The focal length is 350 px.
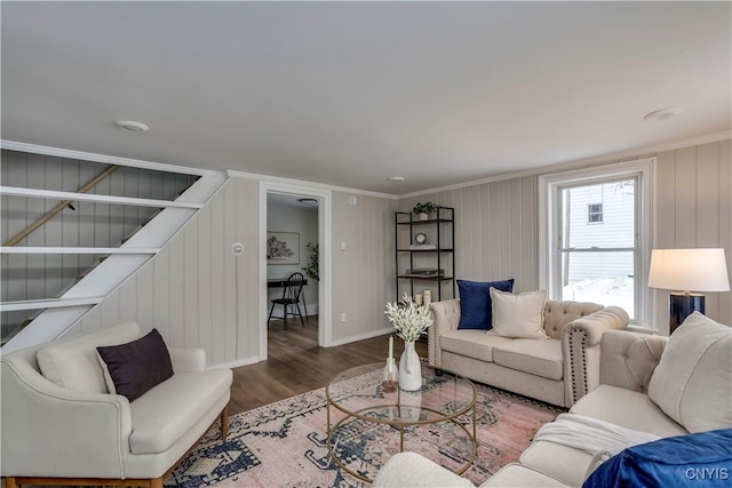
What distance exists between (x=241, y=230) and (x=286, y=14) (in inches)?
114

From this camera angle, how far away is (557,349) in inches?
113

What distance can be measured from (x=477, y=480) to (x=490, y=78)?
7.14 feet

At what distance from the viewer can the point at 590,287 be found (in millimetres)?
3623

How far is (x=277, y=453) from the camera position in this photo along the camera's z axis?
217cm

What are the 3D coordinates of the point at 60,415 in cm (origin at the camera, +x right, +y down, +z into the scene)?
(-143, 80, 163)

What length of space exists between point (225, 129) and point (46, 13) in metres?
1.25

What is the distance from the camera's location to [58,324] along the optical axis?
114 inches

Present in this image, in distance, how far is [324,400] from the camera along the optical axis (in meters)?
2.94

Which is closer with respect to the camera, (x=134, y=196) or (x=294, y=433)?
(x=294, y=433)

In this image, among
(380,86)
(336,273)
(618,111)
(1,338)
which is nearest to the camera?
(380,86)

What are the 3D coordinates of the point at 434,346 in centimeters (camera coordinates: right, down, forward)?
(70, 105, 356)

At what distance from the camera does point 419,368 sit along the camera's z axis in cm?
230

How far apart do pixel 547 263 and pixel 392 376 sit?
7.87ft

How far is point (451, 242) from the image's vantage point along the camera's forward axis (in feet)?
15.7

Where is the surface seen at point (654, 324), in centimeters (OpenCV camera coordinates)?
(257, 71, 310)

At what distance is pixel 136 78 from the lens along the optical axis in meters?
1.82

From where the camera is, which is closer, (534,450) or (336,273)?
(534,450)

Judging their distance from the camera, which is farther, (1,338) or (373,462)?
(1,338)

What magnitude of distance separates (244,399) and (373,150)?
8.04 ft

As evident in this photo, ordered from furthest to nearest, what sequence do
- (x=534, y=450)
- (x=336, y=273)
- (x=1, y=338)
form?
(x=336, y=273)
(x=1, y=338)
(x=534, y=450)

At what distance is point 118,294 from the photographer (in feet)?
10.4

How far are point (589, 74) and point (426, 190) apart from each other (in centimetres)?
324
